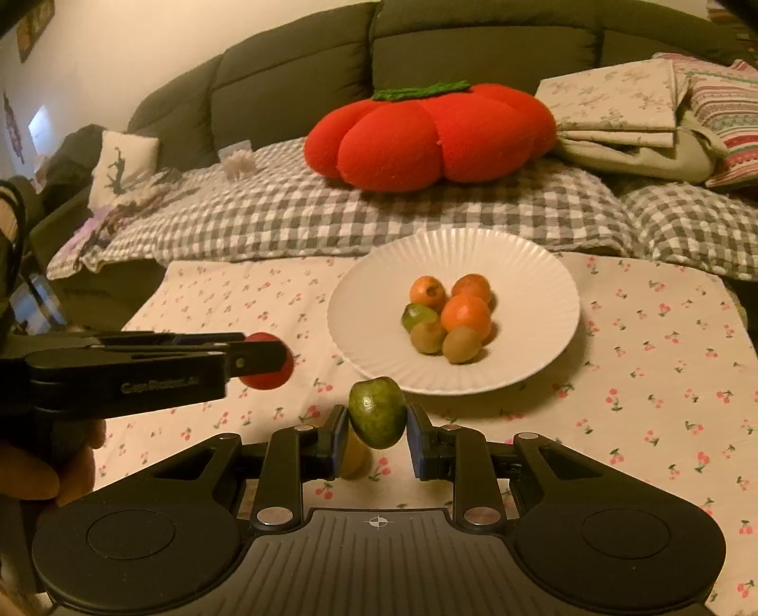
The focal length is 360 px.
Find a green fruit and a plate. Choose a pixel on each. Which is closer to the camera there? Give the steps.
Green fruit: at (377, 417), depth: about 13.0 cm
Plate: at (544, 284), depth: about 28.5 cm
Compare the depths: 13.0 < 28.5
Closer: green fruit
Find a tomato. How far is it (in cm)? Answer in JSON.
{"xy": [263, 376], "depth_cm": 19.0}
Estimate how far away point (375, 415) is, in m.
0.13
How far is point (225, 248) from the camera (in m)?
0.49
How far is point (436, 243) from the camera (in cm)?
36.3
